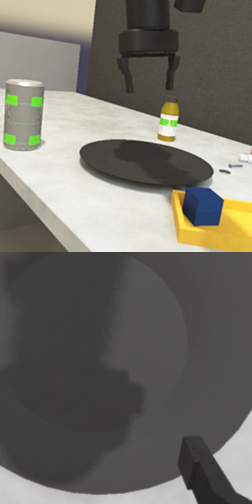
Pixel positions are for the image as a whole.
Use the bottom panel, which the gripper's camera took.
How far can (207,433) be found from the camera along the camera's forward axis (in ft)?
0.909

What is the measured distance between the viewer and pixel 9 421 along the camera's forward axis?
0.280 meters

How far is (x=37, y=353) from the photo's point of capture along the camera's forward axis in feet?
0.864

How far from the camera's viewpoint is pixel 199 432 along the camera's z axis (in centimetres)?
27.8

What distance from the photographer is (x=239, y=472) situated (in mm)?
307

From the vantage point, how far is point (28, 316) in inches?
9.95

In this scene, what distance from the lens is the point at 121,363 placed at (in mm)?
266

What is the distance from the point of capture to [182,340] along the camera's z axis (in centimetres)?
26.0
